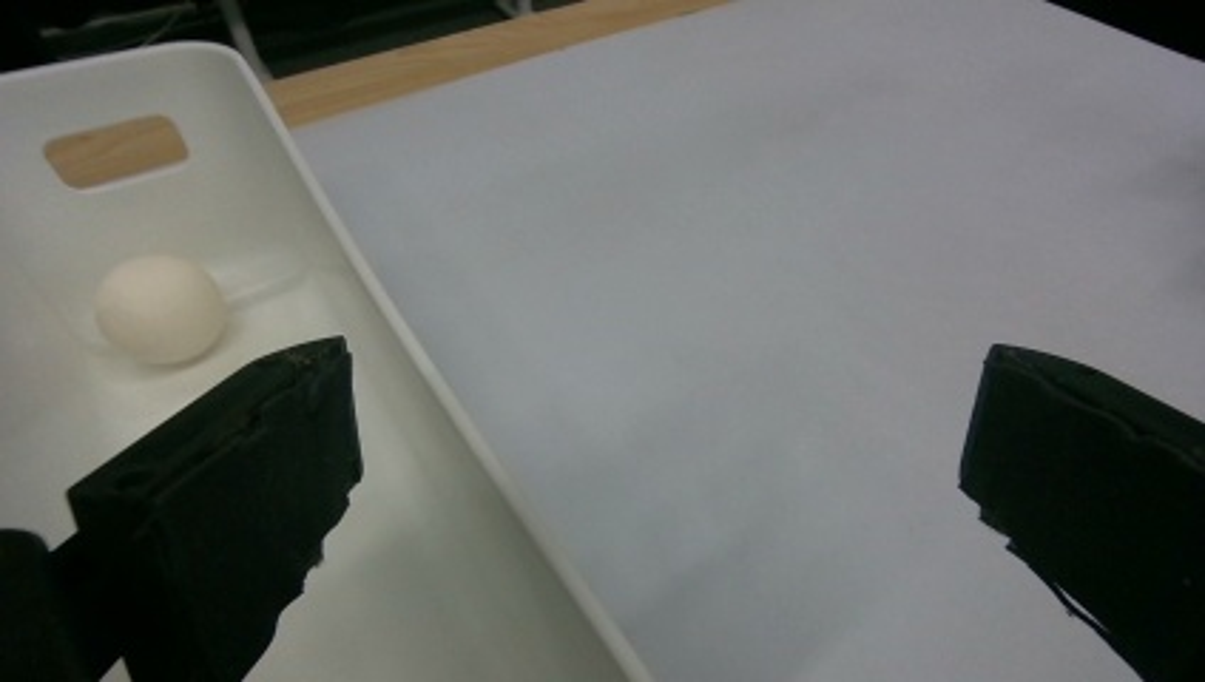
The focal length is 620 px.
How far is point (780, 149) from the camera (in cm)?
36.1
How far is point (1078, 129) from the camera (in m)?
0.39
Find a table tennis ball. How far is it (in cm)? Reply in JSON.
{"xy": [160, 305], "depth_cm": 22.6}
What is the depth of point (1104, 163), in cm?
37.0
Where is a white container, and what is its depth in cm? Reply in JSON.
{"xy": [444, 601], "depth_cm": 19.1}
